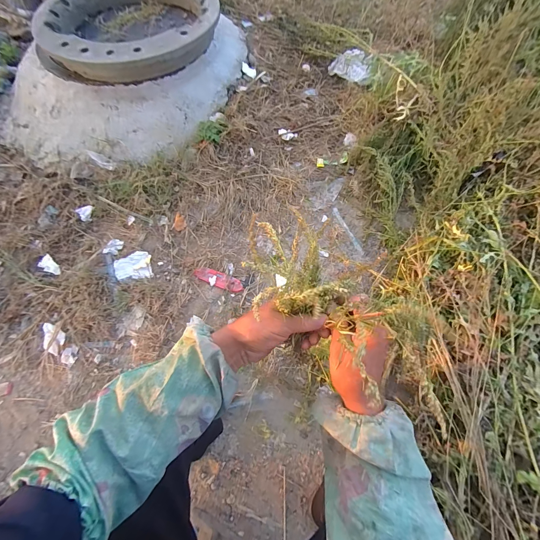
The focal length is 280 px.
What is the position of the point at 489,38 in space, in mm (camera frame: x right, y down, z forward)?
(825, -871, 1050)

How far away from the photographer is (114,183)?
1080 mm

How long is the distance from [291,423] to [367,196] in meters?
0.871

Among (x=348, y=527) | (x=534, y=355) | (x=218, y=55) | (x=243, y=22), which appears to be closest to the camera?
(x=348, y=527)

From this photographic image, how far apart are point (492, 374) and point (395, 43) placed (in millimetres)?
1882

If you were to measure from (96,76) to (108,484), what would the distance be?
1351 millimetres

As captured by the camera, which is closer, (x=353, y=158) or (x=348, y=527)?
(x=348, y=527)

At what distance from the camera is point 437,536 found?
0.303m

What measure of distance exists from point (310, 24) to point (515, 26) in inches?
34.94

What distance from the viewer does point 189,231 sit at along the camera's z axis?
1.068 metres

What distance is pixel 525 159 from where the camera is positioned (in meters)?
0.944

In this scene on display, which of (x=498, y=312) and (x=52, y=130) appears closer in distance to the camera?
(x=498, y=312)

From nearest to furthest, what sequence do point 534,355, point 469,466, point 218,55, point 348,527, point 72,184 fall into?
point 348,527 < point 469,466 < point 534,355 < point 72,184 < point 218,55

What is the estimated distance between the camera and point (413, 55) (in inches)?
46.96

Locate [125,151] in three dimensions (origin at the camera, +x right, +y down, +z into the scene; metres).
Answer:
(-0.577, -0.476, 1.119)

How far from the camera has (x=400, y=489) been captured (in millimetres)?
303

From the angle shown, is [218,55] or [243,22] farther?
[243,22]

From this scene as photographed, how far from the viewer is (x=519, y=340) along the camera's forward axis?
0.718 metres

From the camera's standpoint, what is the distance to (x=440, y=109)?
1.070 m

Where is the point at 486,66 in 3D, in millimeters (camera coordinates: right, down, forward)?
(811, -762, 1045)

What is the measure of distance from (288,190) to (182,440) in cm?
95.3

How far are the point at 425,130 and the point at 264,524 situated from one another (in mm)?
1423

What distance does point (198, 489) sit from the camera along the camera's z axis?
765 millimetres
